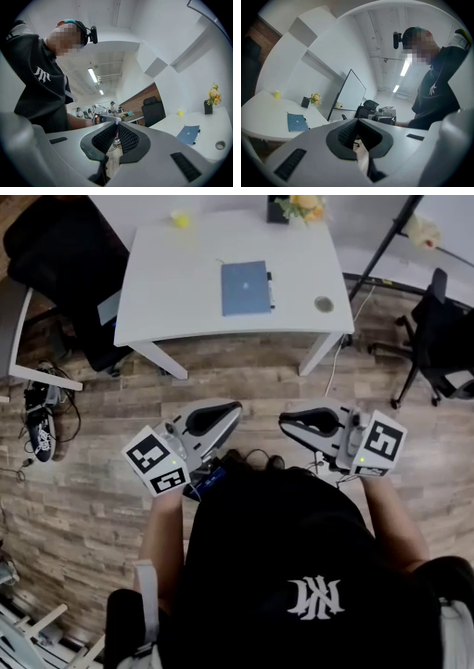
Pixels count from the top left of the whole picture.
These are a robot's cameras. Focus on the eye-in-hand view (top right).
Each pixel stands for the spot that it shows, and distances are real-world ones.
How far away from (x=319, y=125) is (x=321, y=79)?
833 mm

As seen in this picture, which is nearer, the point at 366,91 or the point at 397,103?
the point at 366,91

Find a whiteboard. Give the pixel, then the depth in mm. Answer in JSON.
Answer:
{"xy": [350, 95], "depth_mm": 1371}

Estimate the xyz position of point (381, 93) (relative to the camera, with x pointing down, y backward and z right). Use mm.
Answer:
(124, -5495, 2575)

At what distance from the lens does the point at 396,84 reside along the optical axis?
3619 millimetres

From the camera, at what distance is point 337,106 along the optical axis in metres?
0.973

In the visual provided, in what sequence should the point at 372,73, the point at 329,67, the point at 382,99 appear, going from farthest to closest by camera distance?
the point at 382,99
the point at 372,73
the point at 329,67

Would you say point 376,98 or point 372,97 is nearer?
point 372,97

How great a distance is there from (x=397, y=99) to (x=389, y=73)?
307.2cm

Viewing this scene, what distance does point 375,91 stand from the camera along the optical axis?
4.911 metres

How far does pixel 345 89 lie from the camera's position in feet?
3.772

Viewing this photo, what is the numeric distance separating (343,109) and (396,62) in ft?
9.645

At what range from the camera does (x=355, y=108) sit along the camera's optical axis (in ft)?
5.792

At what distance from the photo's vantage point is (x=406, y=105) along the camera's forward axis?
3.985m

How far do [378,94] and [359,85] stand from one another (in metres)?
4.567

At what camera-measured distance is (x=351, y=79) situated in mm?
1232

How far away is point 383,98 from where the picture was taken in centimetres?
527.3

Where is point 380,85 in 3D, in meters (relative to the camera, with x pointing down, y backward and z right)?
(-0.553, -4.700, 2.065)
